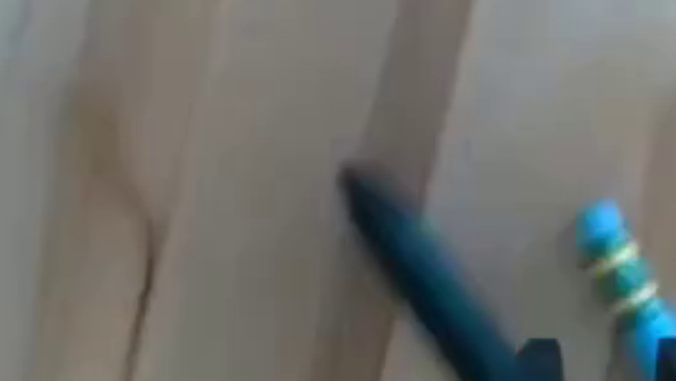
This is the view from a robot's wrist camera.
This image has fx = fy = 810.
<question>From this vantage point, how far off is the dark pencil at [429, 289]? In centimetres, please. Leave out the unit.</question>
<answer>13.6</answer>
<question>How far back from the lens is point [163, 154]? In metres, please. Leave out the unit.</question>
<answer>0.159</answer>
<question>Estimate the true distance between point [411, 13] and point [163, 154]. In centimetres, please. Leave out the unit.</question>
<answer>5.3</answer>
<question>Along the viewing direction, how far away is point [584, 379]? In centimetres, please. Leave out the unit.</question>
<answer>12.8</answer>
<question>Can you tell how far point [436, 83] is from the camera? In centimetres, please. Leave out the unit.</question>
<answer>13.8</answer>
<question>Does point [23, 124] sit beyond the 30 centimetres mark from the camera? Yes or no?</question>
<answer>No</answer>
